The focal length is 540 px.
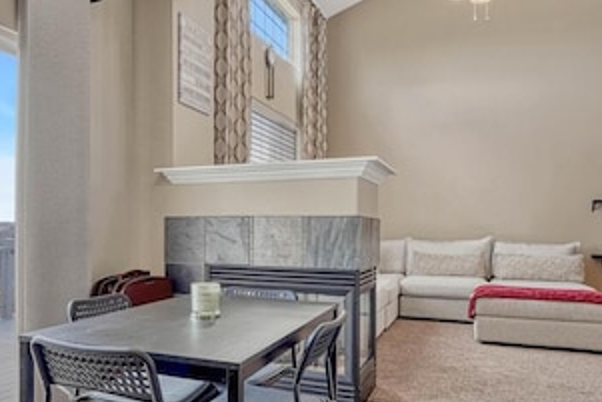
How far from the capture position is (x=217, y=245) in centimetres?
339

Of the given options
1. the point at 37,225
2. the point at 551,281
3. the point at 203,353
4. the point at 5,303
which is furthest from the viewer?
the point at 551,281

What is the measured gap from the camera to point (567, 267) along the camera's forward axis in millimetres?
6510

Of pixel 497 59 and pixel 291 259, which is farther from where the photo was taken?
pixel 497 59

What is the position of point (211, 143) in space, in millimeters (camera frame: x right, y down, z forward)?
(-747, -452, 4256)

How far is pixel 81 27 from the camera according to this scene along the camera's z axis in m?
3.02

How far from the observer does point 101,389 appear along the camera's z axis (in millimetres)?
1245

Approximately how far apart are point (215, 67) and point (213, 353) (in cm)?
340

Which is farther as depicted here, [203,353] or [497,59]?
[497,59]

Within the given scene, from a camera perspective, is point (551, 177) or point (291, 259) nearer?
point (291, 259)

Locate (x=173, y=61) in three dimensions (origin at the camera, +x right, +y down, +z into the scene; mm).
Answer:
(-908, -957, 3675)

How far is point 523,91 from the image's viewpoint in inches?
287

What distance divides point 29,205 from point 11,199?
0.82 ft

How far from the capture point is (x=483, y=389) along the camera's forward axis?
370 cm

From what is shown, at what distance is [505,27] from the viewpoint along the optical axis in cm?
738

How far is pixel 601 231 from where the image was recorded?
6965 mm

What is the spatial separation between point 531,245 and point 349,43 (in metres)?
3.52

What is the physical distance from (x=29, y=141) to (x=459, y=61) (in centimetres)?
610

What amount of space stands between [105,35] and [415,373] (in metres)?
3.16

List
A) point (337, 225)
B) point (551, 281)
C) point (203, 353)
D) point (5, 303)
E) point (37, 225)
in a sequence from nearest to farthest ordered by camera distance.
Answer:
point (203, 353), point (37, 225), point (337, 225), point (5, 303), point (551, 281)

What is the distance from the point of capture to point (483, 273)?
6872 mm

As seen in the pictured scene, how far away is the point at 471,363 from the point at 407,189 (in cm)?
349

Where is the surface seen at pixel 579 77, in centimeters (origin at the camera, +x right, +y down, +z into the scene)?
(313, -141, 715)
